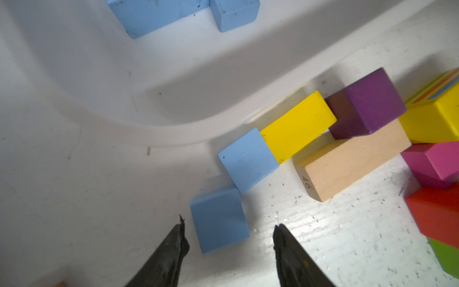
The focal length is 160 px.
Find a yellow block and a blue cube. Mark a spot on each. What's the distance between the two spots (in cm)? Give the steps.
Yellow block: pixel (308, 120), depth ≈ 10.8 cm
Blue cube: pixel (217, 212), depth ≈ 9.7 cm
Difference across the image ≈ 8.0 cm
Depth difference = 10.8 - 9.7 = 1.1 cm
Distance = √(difference across the image² + depth difference²) = √(8.0² + 1.1²) = 8.1 cm
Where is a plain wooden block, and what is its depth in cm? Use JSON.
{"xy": [340, 163], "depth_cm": 10.5}
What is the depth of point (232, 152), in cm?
10.1
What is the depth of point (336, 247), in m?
0.115
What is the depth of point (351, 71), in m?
0.125
